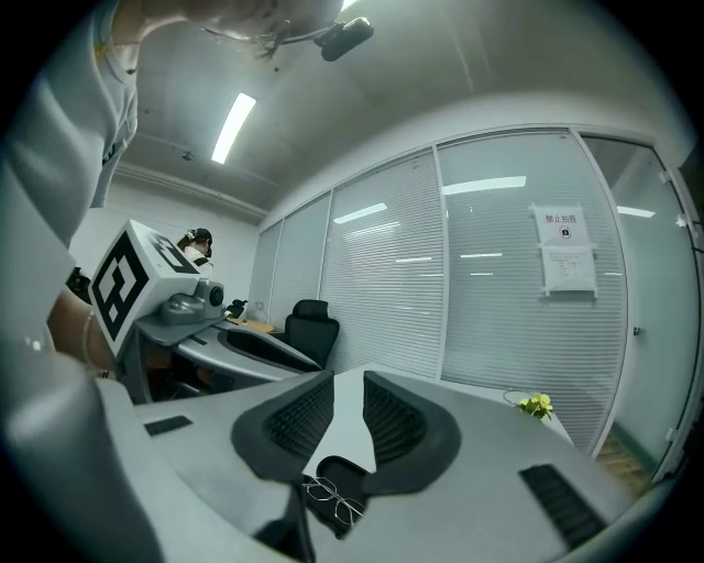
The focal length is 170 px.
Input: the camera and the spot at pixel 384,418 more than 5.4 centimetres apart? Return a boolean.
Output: true
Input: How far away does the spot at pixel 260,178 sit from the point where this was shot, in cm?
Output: 238.3 centimetres
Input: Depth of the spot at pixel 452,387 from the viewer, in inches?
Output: 26.2 inches
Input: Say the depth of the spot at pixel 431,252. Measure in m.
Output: 0.921 metres
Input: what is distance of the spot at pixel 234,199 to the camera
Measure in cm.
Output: 241.5 centimetres
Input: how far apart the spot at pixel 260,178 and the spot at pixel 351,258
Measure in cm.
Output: 252.8 centimetres
